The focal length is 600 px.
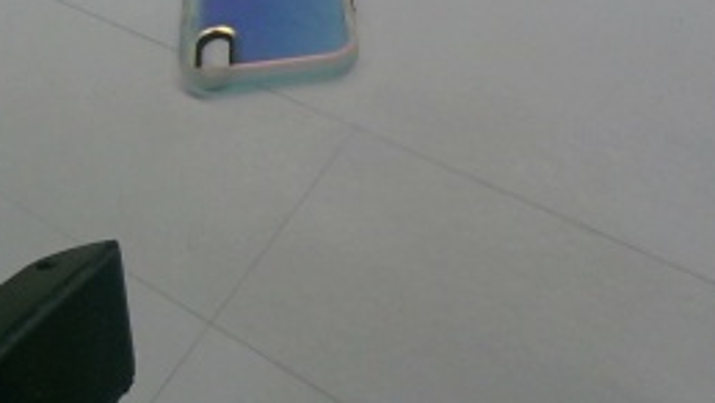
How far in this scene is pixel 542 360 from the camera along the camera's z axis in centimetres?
18.4

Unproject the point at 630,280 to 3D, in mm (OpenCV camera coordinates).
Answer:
(90, 26, 194)

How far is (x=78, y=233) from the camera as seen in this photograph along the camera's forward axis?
0.225 m

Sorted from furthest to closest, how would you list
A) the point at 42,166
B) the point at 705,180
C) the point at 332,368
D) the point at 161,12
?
the point at 161,12 → the point at 42,166 → the point at 705,180 → the point at 332,368

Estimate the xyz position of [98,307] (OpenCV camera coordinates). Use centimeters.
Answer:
(-3.5, 1.5, 8.2)

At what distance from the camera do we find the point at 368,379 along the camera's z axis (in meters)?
0.186

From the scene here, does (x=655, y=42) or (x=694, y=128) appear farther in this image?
(x=655, y=42)

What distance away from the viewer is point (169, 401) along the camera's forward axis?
189 millimetres

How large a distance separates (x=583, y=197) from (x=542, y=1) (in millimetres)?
100

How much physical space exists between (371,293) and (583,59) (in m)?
0.132

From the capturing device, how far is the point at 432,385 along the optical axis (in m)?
0.183

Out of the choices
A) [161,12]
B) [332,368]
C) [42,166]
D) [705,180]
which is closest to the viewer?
[332,368]

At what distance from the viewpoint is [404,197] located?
0.719ft

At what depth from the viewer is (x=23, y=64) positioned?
0.899 feet

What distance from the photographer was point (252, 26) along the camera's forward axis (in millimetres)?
271

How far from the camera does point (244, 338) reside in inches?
7.77

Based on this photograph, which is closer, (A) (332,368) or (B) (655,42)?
(A) (332,368)

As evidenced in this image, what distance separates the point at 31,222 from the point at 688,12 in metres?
0.278

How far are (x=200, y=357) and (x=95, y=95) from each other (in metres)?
0.131

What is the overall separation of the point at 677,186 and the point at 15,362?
21.0 centimetres

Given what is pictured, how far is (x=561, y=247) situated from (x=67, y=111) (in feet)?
0.678

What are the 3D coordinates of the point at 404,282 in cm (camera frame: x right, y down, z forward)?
(1.6, 2.8, 20.2)

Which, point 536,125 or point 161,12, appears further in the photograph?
point 161,12
